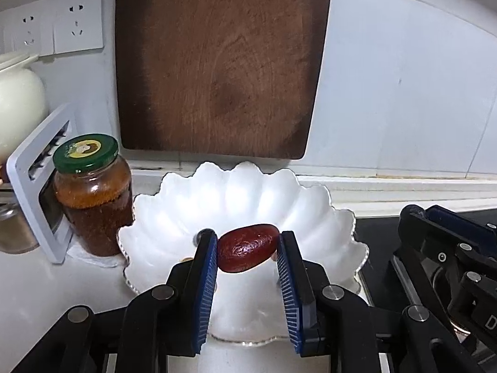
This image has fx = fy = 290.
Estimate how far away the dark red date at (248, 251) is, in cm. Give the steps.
Real size: about 1.8 cm
Opposite edges: (244, 227), (252, 267)
Apparent size = sqrt((252 - 244)^2 + (267 - 227)^2) = 41 px
Depth = focal length * real size / apparent size = 290 * 1.8 / 41 = 12.7 cm
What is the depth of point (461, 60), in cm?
35.9
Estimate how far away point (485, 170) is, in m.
0.489
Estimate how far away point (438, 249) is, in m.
0.115
